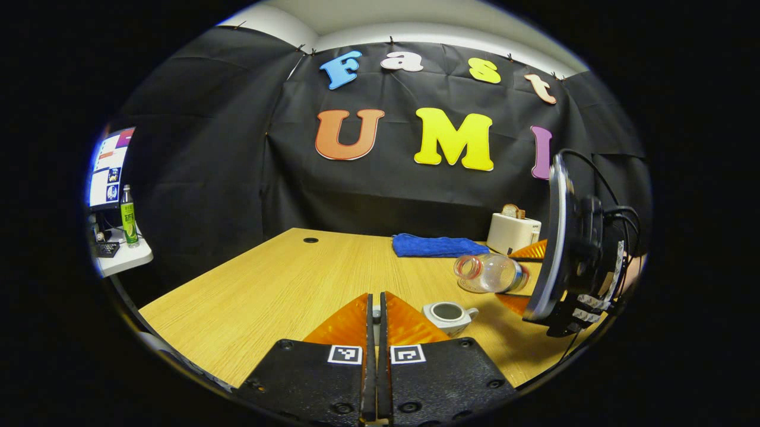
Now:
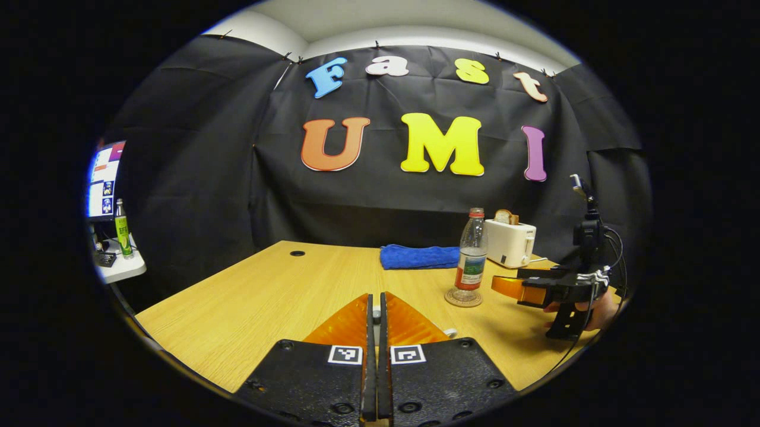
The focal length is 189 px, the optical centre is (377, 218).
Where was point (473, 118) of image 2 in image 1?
[485, 115]
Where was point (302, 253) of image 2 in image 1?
[315, 240]
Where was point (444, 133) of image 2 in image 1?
[456, 128]
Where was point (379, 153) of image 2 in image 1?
[393, 144]
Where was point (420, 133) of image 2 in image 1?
[434, 128]
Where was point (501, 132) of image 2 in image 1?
[511, 130]
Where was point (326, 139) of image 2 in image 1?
[341, 129]
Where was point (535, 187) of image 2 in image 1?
[541, 184]
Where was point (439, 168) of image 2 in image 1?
[451, 162]
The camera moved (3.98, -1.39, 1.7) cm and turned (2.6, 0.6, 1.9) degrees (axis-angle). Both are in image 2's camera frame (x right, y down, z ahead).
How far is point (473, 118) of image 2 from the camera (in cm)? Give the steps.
In image 1: (485, 115)
Lens distortion: too large to triangulate
Estimated depth ≈ 65.0 cm
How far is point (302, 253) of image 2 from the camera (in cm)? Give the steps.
In image 1: (315, 240)
Lens distortion: too large to triangulate
Estimated depth ≈ 61.4 cm
